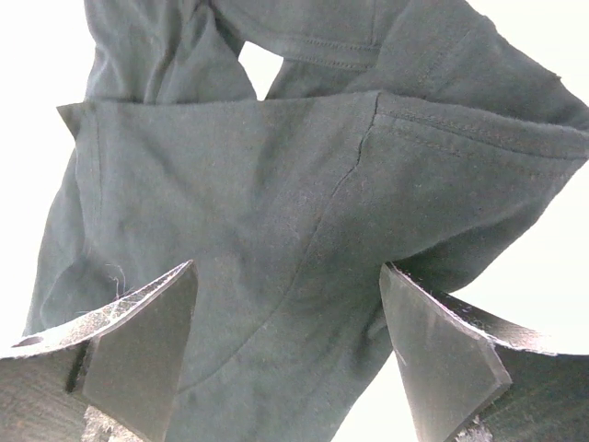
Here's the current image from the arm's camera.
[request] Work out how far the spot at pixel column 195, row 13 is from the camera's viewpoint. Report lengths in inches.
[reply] 7.2
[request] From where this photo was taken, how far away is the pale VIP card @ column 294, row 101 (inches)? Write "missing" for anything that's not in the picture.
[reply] missing
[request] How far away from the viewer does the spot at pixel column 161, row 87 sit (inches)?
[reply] 7.6
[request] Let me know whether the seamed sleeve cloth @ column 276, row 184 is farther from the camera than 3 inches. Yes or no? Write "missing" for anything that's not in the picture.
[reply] Yes
